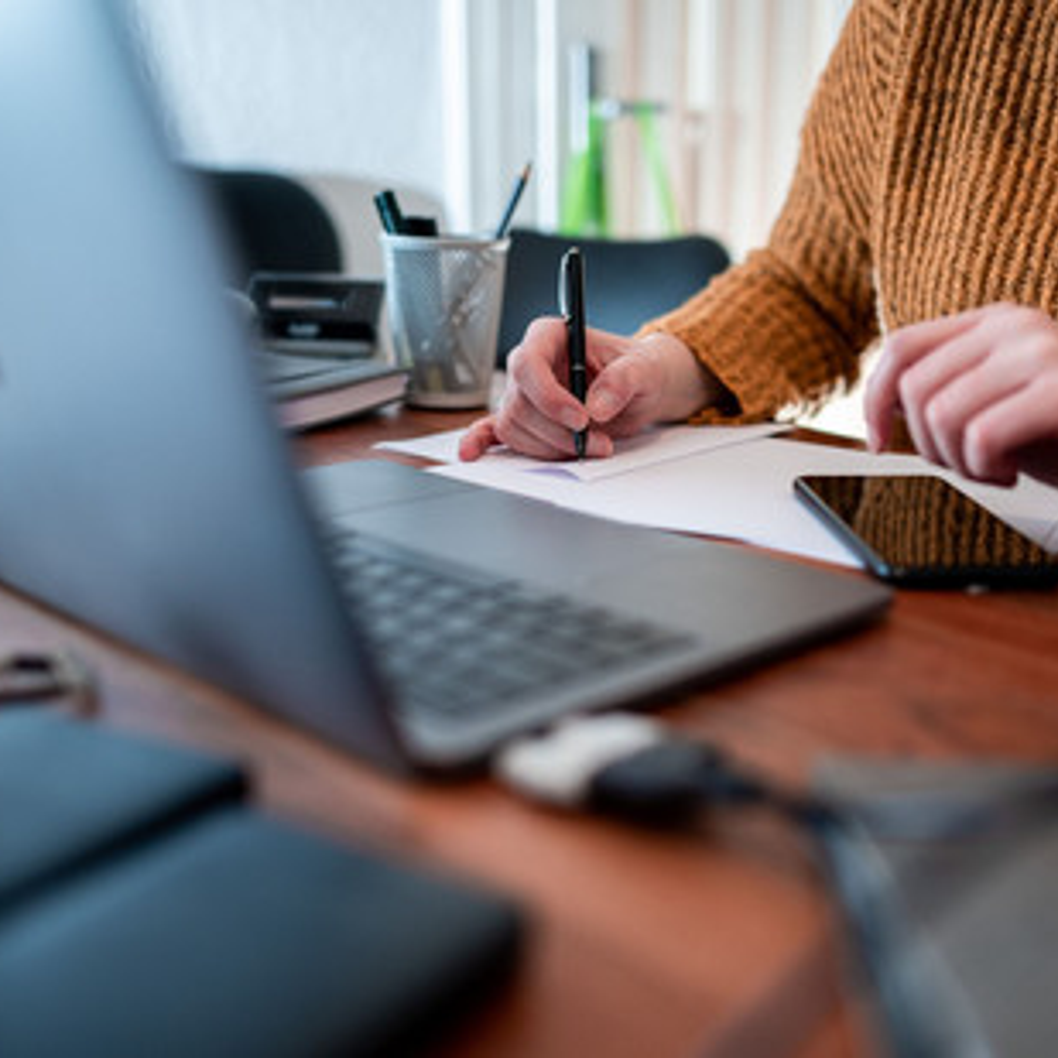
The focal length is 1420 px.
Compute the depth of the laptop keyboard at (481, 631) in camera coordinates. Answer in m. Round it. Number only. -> 0.51
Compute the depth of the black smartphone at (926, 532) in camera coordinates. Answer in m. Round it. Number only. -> 0.68
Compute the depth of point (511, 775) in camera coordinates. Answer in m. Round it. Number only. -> 0.44
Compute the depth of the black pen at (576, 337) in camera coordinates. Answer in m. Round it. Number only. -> 0.89
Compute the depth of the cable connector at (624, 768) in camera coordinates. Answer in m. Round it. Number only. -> 0.42
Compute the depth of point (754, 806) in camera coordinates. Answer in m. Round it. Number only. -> 0.42
